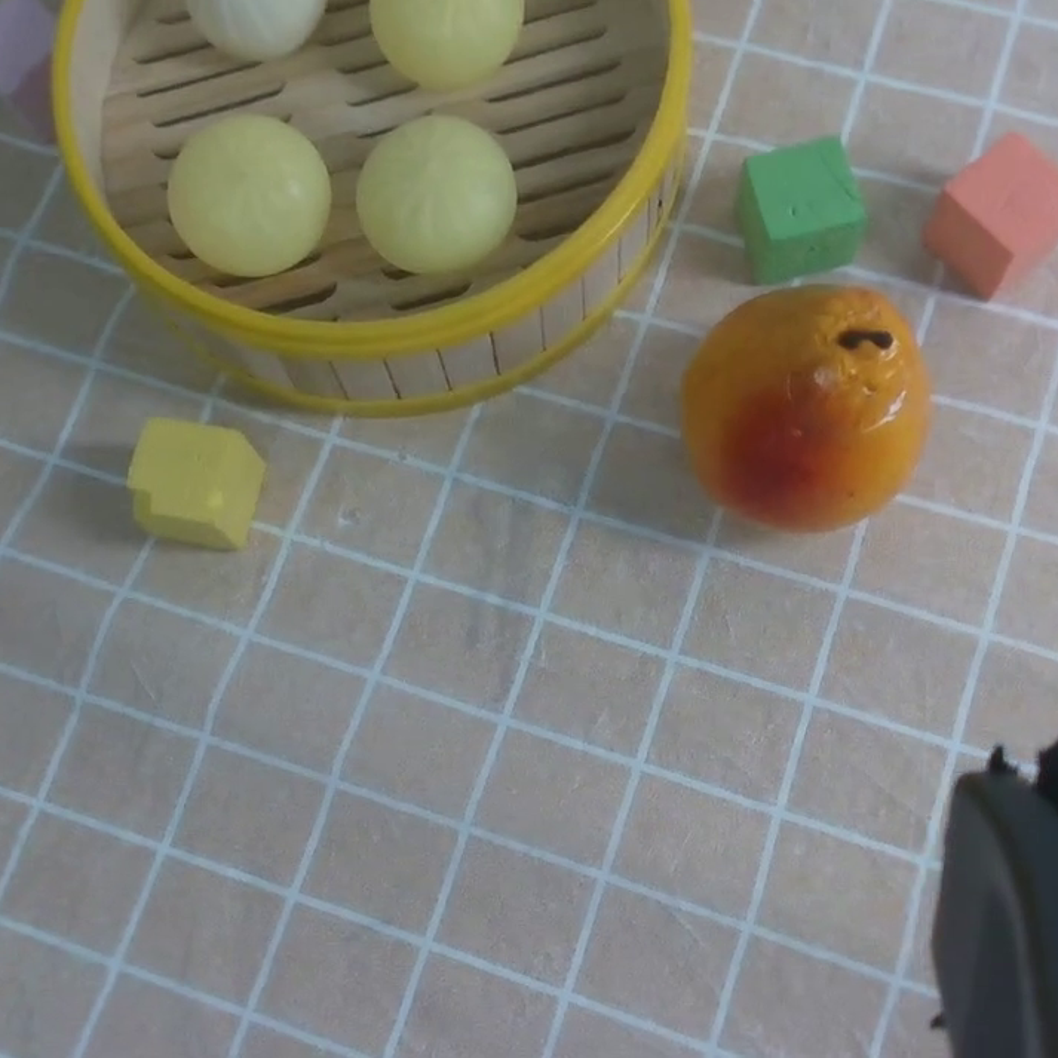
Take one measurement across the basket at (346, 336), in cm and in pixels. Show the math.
True span: about 21.4 cm
Edges: (80, 202), (675, 202)
Span in the image = 675 - 80 = 595 px
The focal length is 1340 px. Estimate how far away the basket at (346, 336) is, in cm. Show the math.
Depth = focal length * true span / span in the image = 1340 * 21.4 / 595 = 48.2 cm
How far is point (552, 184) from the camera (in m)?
0.490
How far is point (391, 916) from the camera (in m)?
0.459
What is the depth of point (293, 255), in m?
0.479
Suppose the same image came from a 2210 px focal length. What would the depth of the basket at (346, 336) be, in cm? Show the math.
Depth = focal length * true span / span in the image = 2210 * 21.4 / 595 = 79.5 cm
